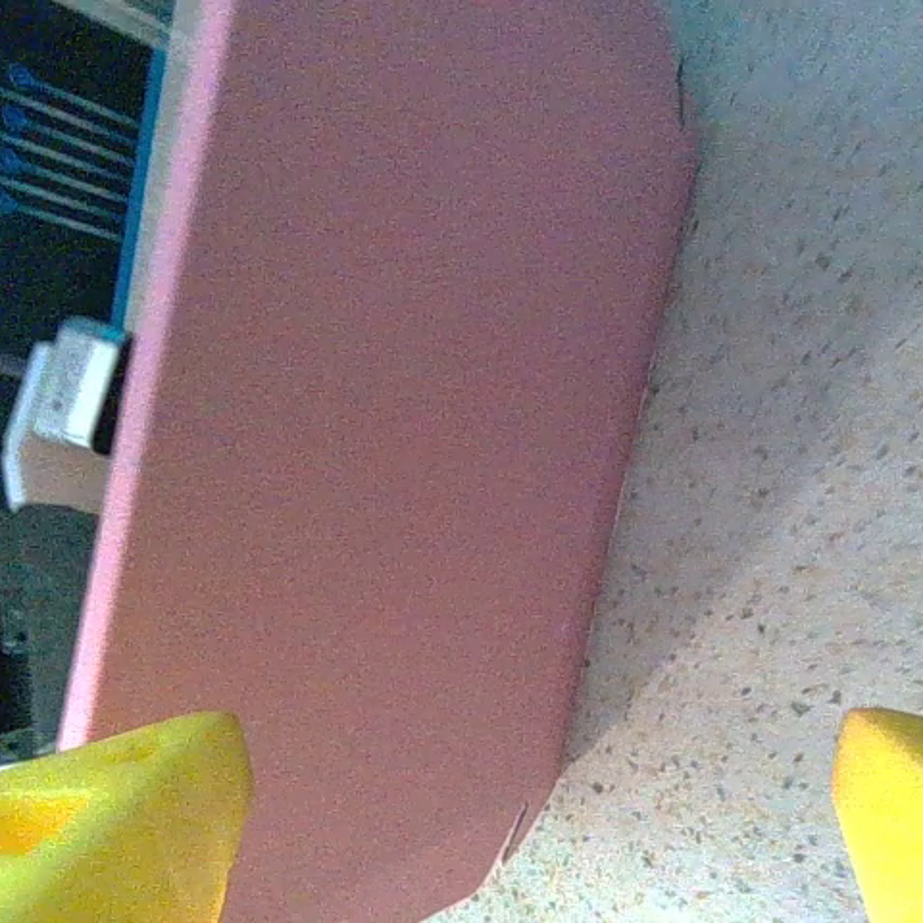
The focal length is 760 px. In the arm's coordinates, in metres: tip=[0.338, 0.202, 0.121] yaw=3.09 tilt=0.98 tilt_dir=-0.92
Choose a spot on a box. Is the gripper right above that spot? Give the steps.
Box: at (391, 443)
Where the gripper would land: (882, 697)
Offset right in the image: about -0.047 m
Offset up in the image: about 0.050 m
Image right, in the arm's axes = (cos(yaw), sin(yaw)) = (cos(3.09), sin(3.09)) = (-0.999, 0.052)
Image up, in the arm's axes = (-sin(yaw), cos(yaw)) = (-0.052, -0.999)
Move = offset right * image right + offset up * image up = -0.047 * (-0.999, 0.052) + 0.050 * (-0.052, -0.999) = (0.044, -0.052) m
Target = tip + move = (0.338, 0.202) + (0.044, -0.052) = (0.382, 0.150) m
Length of the move = sqrt(0.044^2 + (-0.052)^2) = 0.068 m
Lined up (within 0.02 m)? 0.068 >= 0.02, so no
